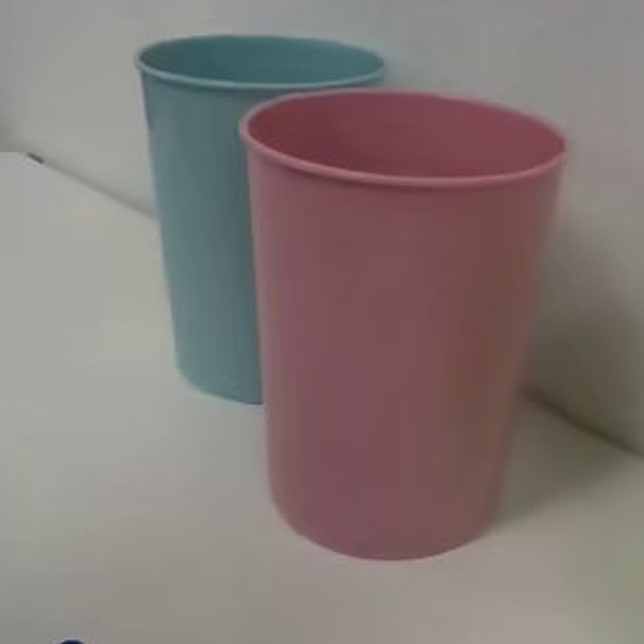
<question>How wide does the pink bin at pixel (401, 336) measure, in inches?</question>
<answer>I'd say 5.5 in.</answer>
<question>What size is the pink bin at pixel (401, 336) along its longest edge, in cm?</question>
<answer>close to 26.8 cm</answer>
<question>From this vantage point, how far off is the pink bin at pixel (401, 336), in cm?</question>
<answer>Its depth is about 38.6 cm.</answer>
